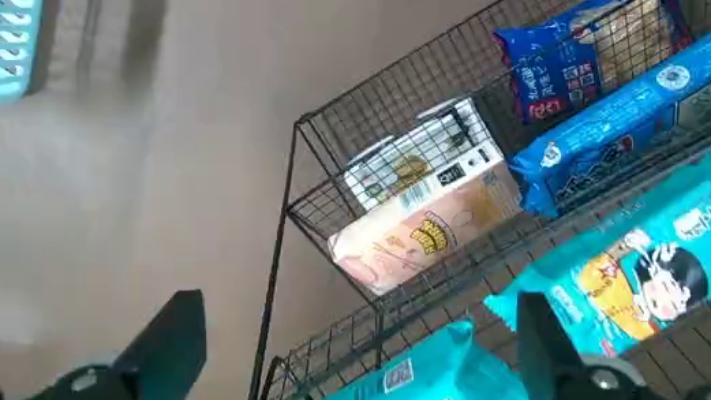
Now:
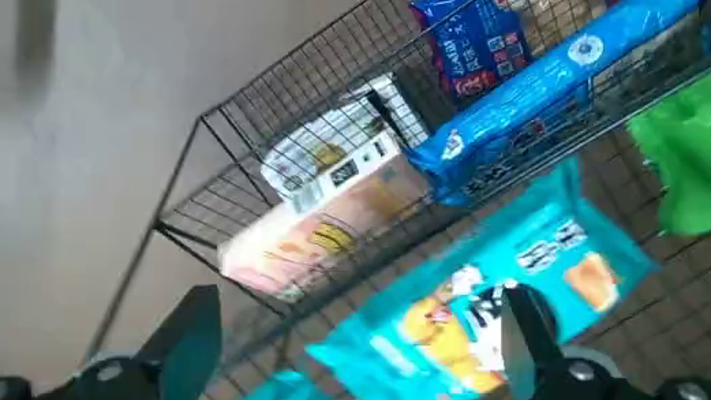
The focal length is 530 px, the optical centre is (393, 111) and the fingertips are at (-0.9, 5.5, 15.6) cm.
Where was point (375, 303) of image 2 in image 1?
[547, 261]
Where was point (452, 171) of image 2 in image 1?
[548, 179]
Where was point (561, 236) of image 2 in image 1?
out of view
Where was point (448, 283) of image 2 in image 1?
[621, 242]
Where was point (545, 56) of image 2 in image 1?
[632, 82]
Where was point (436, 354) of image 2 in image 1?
[603, 304]
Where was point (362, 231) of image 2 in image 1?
[456, 232]
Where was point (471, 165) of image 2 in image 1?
[565, 175]
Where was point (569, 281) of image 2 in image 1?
out of view
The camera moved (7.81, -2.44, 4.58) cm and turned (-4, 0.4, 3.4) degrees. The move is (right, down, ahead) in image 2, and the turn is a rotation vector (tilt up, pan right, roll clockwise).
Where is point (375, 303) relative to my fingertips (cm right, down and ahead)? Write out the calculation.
In image 1: (547, 261)
Lens distortion: small
Without the rotation = (547, 261) rotated by (4, -0.4, -3.4) degrees = (548, 212)
Disparity in x = 548 − 375 = 173 px
Pixels from centre = 548 − 393 = 155 px
Depth = (focal length × move right − pixels from centre × move ahead) ÷ disparity = (530 × 7.81 − 155 × 4.58) ÷ 173 = (4139.3 − 709.9) ÷ 173 = 3429.4 ÷ 173 = 19.8 cm
Right of the camera = (x − centre x) × depth ÷ focal length = (375 − 393) × 19.8 ÷ 530 = -0.7 cm
Down from the camera = (y − centre y) × depth ÷ focal length = (303 − 111) × 19.8 ÷ 530 = 7.2 cm
From the fingertips = (right, down, depth) − fingertips = (-0.7, 7.2, 19.8) − (-0.9, 5.5, 15.6) = (0.2, 1.7, 4.2) cm
Between the fingers? no
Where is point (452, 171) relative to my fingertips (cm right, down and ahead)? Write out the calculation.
In image 1: (548, 179)
Lens distortion: small
Without the rotation = (548, 179) rotated by (4, -0.4, -3.4) degrees = (546, 132)
Disparity in x = 546 − 452 = 94 px
Pixels from centre = 546 − 393 = 153 px
Depth = (focal length × move right − pixels from centre × move ahead) ÷ disparity = (530 × 7.81 − 153 × 4.58) ÷ 94 = (4139.3 − 700.74) ÷ 94 = 3438.56 ÷ 94 = 36.6 cm
Right of the camera = (x − centre x) × depth ÷ focal length = (452 − 393) × 36.6 ÷ 530 = 4.1 cm
Down from the camera = (y − centre y) × depth ÷ focal length = (171 − 111) × 36.6 ÷ 530 = 4.1 cm
From the fingertips = (right, down, depth) − fingertips = (4.1, 4.1, 36.6) − (-0.9, 5.5, 15.6) = (5.0, -1.4, 21.0) cm
Between the fingers? no
